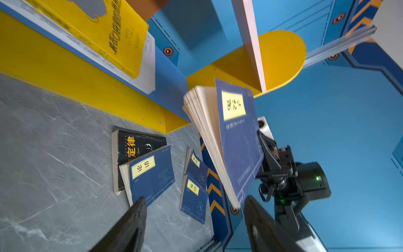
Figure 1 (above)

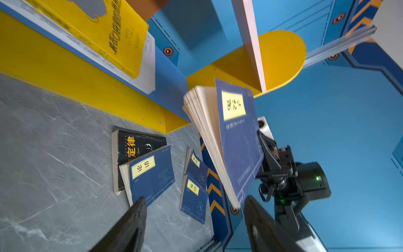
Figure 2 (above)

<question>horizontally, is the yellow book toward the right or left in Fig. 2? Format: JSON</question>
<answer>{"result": "left"}</answer>
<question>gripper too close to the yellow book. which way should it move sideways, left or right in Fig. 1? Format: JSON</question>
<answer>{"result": "right"}</answer>
